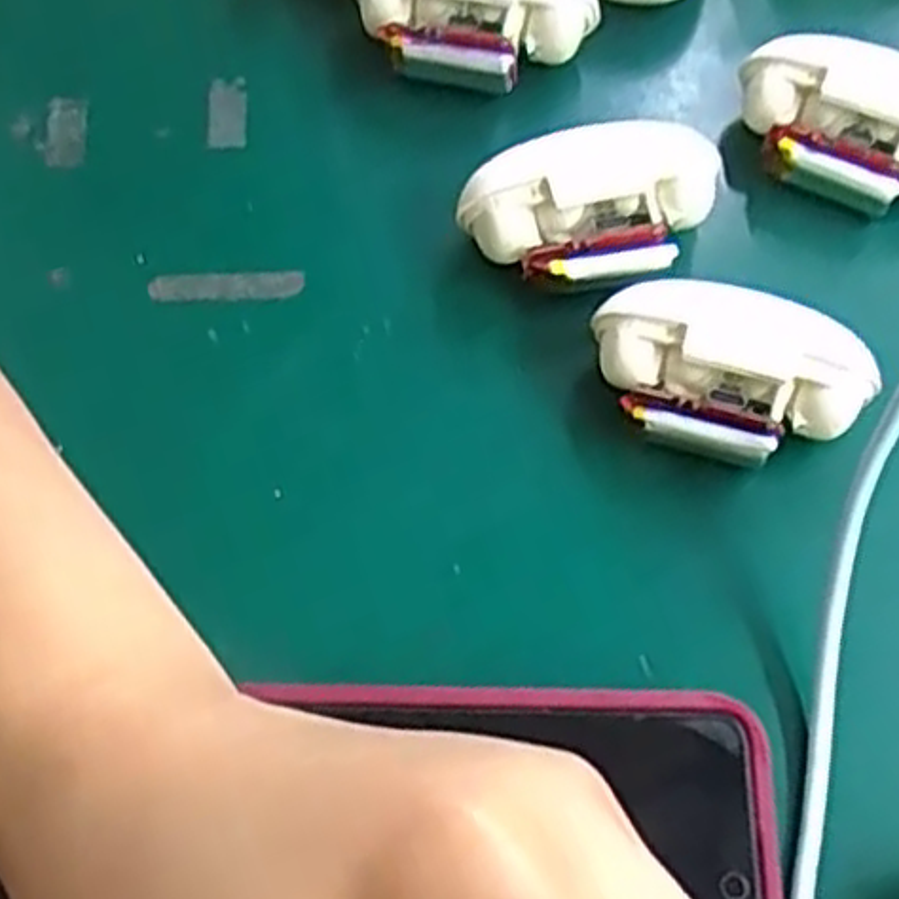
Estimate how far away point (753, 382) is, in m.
0.272
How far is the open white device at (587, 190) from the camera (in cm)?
30.9
